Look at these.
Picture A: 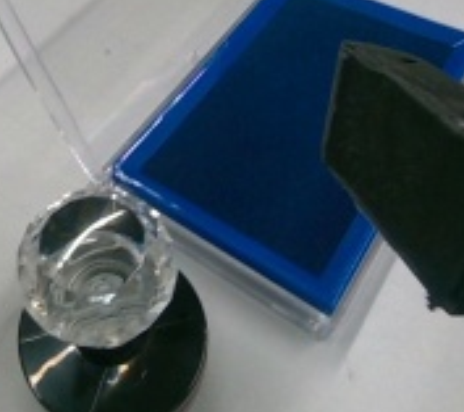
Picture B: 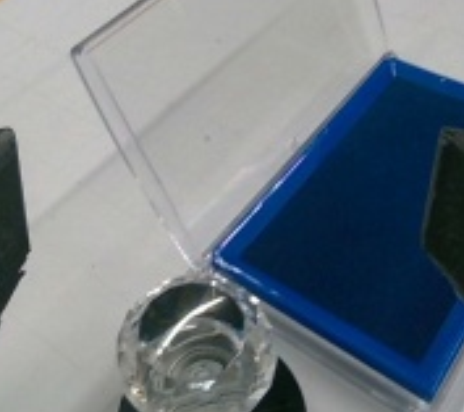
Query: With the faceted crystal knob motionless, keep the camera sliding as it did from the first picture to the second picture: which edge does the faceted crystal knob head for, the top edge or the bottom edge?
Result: the bottom edge
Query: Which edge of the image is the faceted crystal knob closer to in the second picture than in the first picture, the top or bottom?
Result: bottom
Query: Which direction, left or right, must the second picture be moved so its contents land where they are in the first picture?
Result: left
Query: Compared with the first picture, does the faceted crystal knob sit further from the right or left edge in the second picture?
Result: left
